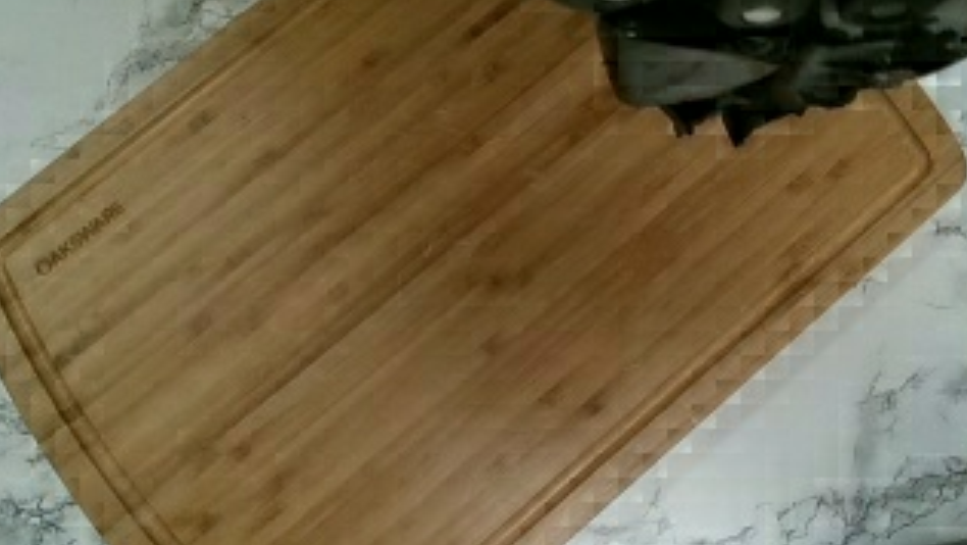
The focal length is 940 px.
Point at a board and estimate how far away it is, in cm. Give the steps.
Location: (390, 338)
Edge pixels: (240, 16), (645, 467)
Size in the image = sqrt((645 - 240)^2 + (467 - 16)^2) = 606 px
Physical size: about 29.4 cm
Distance from the camera = focal length * physical size / size in the image = 940 * 29.4 / 606 = 45.6 cm
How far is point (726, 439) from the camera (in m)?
0.43
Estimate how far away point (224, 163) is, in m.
0.45
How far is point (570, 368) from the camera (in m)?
0.43
